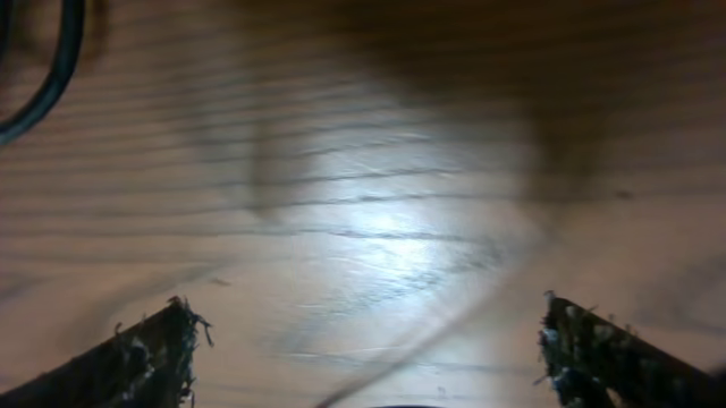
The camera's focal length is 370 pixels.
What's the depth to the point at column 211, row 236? 5.1 inches
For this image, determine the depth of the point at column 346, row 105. 4.1 inches
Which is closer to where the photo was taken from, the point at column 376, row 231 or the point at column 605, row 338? the point at column 605, row 338
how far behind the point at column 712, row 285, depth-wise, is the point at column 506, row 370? 1.1 inches
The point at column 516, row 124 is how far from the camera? 4.0 inches
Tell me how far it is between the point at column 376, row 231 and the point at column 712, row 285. 4.4 inches
